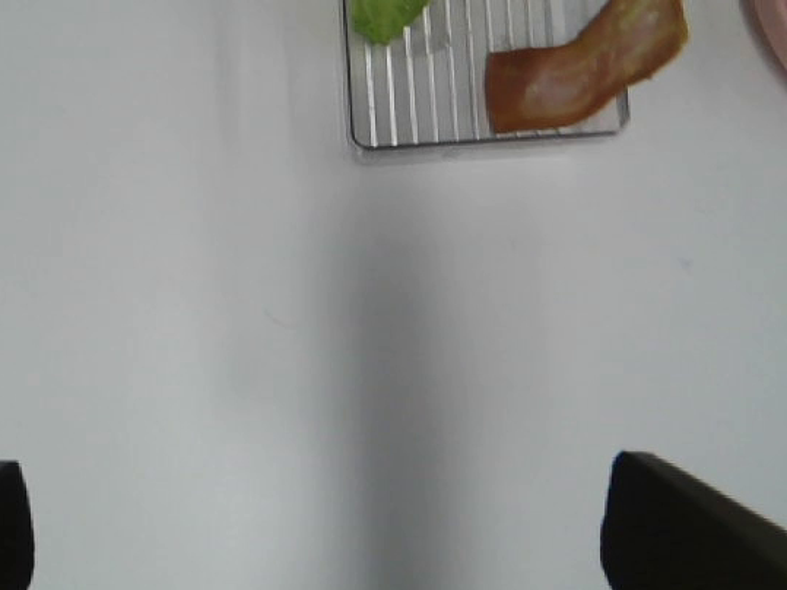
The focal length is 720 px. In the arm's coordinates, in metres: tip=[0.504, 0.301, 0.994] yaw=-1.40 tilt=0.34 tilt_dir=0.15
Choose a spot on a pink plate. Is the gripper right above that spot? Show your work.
Pink plate: at (773, 25)
Spot straight below the gripper: (302, 367)
Offset right in the image ~ 0.238 m
Offset up in the image ~ 0.182 m
Image right, in the arm's axes = (cos(yaw), sin(yaw)) = (cos(-1.40), sin(-1.40)) = (0.170, -0.985)
Image up, in the arm's axes = (-sin(yaw), cos(yaw)) = (0.985, 0.170)
Move = offset right * image right + offset up * image up = 0.238 * (0.170, -0.985) + 0.182 * (0.985, 0.170) = (0.220, -0.203) m
New position = tip + move = (0.504, 0.301) + (0.220, -0.203) = (0.724, 0.098) m
Length of the move = sqrt(0.220**2 + (-0.203)**2) = 0.299 m
Lined up (within 0.02 m)? 0.299 >= 0.02, so no
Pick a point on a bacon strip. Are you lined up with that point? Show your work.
Bacon strip: at (539, 88)
Spot straight below the gripper: (302, 367)
Offset right in the image ~ 0.122 m
Offset up in the image ~ 0.150 m
Image right, in the arm's axes = (cos(yaw), sin(yaw)) = (cos(-1.40), sin(-1.40)) = (0.170, -0.985)
Image up, in the arm's axes = (-sin(yaw), cos(yaw)) = (0.985, 0.170)
Move = offset right * image right + offset up * image up = 0.122 * (0.170, -0.985) + 0.150 * (0.985, 0.170) = (0.168, -0.095) m
New position = tip + move = (0.504, 0.301) + (0.168, -0.095) = (0.672, 0.206) m
Length of the move = sqrt(0.168**2 + (-0.095)**2) = 0.193 m
Lined up (within 0.02 m)? 0.193 >= 0.02, so no
